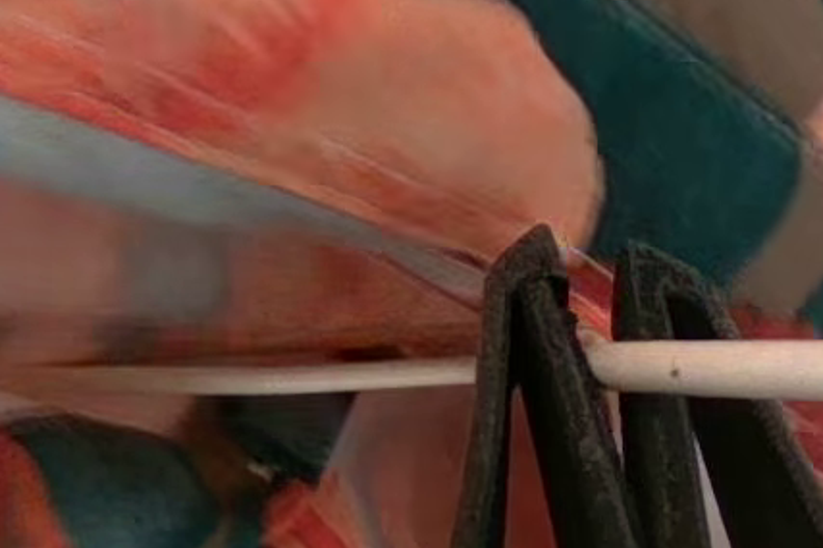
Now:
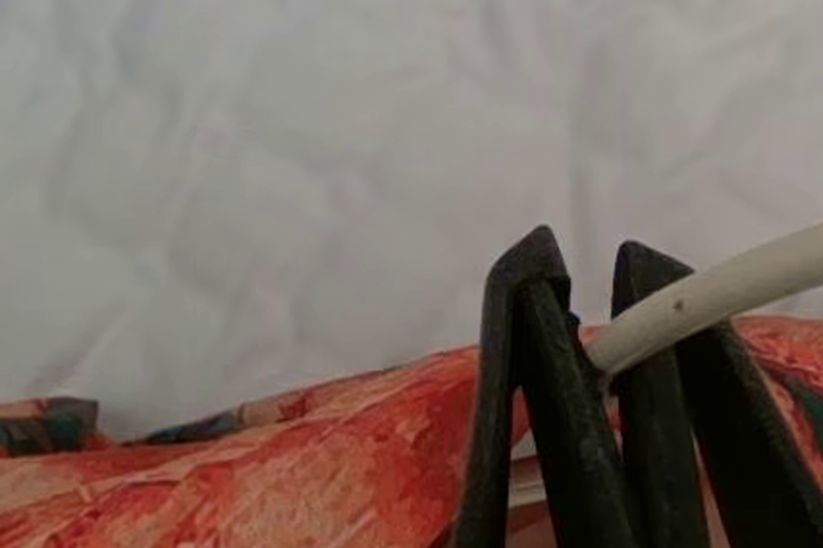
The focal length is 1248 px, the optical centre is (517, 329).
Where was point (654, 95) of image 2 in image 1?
out of view
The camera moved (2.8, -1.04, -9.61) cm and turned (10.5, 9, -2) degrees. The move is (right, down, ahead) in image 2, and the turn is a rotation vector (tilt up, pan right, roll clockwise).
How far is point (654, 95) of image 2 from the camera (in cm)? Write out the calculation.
Match in image 1: out of view, so can't triangulate
Depth ≈ 51.4 cm
